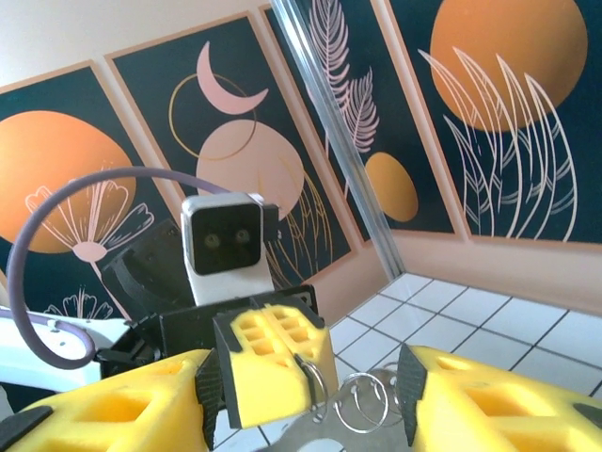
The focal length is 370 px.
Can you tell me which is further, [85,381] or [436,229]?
[436,229]

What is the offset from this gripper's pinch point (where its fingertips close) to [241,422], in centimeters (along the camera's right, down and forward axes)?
(-2.8, 4.9, 6.8)

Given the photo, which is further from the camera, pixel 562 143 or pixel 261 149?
pixel 261 149

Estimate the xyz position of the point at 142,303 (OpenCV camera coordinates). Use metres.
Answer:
(-0.117, 0.054, 0.273)

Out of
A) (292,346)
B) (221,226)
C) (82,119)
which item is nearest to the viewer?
(292,346)

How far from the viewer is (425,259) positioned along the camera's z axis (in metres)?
0.904

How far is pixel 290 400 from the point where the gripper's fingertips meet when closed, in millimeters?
69

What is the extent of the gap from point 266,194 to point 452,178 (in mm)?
403

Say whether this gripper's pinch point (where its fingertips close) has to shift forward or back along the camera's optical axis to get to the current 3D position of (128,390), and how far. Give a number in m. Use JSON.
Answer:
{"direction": "back", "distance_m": 0.023}

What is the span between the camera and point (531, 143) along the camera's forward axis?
548 millimetres

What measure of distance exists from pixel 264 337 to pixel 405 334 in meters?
0.615

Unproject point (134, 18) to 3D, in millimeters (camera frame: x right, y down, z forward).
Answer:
(-329, -417, 726)

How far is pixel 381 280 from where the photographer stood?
1.012 m

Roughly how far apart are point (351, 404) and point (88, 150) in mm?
668

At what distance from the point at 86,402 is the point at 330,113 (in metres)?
0.895

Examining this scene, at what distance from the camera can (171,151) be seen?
30.37 inches

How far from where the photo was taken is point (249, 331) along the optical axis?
0.598 feet

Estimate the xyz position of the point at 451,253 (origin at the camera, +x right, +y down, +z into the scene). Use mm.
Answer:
(332, 53, 819)

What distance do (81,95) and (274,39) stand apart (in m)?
0.428

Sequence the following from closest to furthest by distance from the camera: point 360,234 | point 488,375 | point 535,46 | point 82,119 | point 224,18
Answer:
point 488,375 < point 535,46 < point 82,119 < point 224,18 < point 360,234

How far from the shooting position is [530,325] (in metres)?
0.606

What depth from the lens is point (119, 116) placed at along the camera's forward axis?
72.7 cm

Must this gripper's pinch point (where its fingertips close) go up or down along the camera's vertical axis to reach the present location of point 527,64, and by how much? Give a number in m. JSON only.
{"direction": "up", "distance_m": 0.259}

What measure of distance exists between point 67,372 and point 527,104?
0.636 metres

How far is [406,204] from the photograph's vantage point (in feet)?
2.835

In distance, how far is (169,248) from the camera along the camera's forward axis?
0.277 meters

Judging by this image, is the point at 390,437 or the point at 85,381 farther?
the point at 390,437
